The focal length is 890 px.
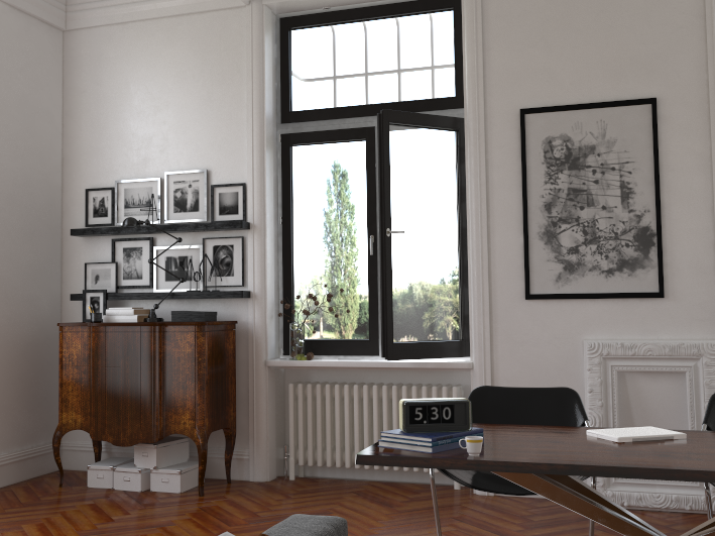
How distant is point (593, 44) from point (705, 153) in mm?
1038

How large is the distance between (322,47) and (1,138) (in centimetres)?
257

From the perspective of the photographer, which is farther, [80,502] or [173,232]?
[173,232]

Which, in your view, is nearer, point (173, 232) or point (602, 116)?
point (602, 116)

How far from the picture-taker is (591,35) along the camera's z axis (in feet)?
20.3

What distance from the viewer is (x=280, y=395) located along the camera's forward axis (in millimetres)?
7037

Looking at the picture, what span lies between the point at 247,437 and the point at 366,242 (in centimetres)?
173

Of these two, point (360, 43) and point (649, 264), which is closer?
point (649, 264)

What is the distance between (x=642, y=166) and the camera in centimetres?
605

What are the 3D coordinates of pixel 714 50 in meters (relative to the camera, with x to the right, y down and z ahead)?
(2.31, -1.41, 5.93)

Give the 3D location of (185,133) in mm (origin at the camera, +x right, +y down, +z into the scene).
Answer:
(-1372, -1067, 7018)

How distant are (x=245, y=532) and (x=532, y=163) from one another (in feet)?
10.2

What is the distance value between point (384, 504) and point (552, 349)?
1534 millimetres

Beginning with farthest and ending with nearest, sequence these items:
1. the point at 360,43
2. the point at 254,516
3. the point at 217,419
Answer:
1. the point at 360,43
2. the point at 217,419
3. the point at 254,516

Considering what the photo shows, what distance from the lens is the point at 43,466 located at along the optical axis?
6.99 metres

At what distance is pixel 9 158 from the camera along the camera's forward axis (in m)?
6.67

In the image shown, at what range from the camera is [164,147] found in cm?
706

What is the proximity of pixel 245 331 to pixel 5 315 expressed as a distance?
1.81 m

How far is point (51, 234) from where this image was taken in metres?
7.17

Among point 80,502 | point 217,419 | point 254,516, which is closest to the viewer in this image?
point 254,516

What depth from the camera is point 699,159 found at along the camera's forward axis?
19.6ft

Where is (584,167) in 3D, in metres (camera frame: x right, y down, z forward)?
(1.53, -0.68, 6.15)

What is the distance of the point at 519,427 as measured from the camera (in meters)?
4.10
